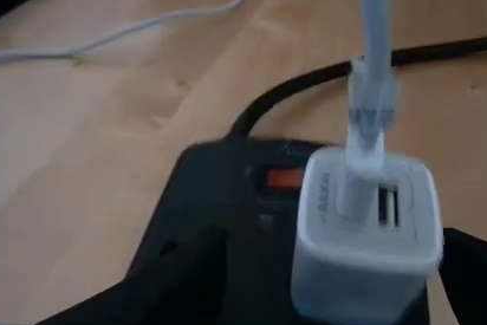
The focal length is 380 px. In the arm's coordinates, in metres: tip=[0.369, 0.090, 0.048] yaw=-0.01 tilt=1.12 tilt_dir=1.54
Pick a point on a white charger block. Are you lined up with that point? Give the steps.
White charger block: pixel (364, 266)
Going straight down, the gripper lands at: (330, 244)
Error right in the picture ≈ 0.004 m
Error up in the picture ≈ -0.019 m
Picture right, in the arm's axes = (cos(yaw), sin(yaw)) = (cos(-0.01), sin(-0.01)) = (1.000, -0.010)
Picture up, in the arm's axes = (-sin(yaw), cos(yaw)) = (0.010, 1.000)
Move = error right × picture right + error up × picture up = 0.004 × (1.000, -0.010) + (-0.019) × (0.010, 1.000) = (0.004, -0.019) m
Target = tip + move = (0.369, 0.090) + (0.004, -0.019) = (0.373, 0.071) m
Distance to move = √(0.004² + (-0.019)²) = 0.019 m
Lined up (within 0.02 m)? 0.019 < 0.02, so yes
